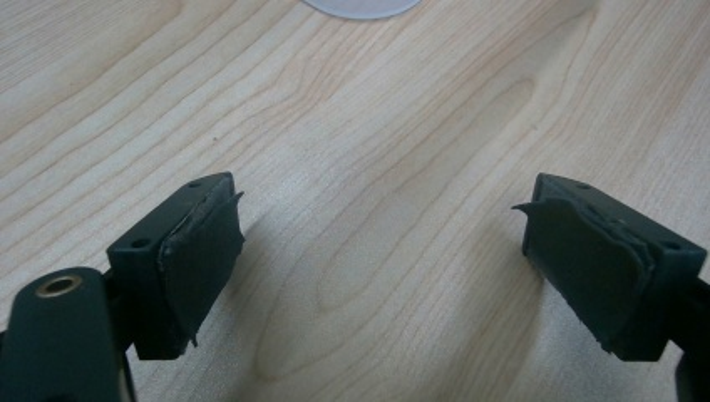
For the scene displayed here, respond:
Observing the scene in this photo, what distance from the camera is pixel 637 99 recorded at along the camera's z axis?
4.86 inches

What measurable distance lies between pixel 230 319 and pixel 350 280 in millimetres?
32

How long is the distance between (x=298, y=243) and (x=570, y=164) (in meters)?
0.087

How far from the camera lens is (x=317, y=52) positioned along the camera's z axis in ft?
0.430

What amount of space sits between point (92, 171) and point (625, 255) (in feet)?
0.450

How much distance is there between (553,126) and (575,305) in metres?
0.067

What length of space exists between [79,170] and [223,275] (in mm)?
65

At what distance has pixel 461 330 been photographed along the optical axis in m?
0.092

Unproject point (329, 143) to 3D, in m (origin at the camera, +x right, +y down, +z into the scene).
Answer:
(-0.008, -0.018, 0.115)

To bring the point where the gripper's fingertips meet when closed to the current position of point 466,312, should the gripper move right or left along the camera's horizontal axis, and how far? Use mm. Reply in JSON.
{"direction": "right", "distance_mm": 19}

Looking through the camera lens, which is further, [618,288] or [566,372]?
[566,372]

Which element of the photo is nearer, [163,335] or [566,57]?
[163,335]

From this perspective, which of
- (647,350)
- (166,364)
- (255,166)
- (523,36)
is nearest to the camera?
(647,350)

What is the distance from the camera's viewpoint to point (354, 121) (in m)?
0.119

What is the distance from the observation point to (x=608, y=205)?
72mm

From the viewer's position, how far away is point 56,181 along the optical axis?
0.109 metres

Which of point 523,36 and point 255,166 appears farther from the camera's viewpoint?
point 523,36

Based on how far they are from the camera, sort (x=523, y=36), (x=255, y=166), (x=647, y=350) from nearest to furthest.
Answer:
(x=647, y=350), (x=255, y=166), (x=523, y=36)

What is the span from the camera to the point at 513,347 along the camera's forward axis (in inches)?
3.57

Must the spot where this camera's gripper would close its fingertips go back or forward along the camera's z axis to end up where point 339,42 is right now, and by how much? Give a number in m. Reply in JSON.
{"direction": "forward", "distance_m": 0.022}

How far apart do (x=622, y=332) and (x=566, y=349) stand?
0.033m

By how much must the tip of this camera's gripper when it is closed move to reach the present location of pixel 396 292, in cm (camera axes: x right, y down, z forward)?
(0.1, 2.2, -1.6)

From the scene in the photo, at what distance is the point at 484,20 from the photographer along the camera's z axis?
0.454ft

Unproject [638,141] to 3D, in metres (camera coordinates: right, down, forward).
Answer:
(0.092, -0.019, 0.116)

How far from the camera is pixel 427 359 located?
0.293 feet

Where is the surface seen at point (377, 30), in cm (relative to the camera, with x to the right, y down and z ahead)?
(0.8, -6.4, 13.6)

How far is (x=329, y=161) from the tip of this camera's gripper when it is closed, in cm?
2.3
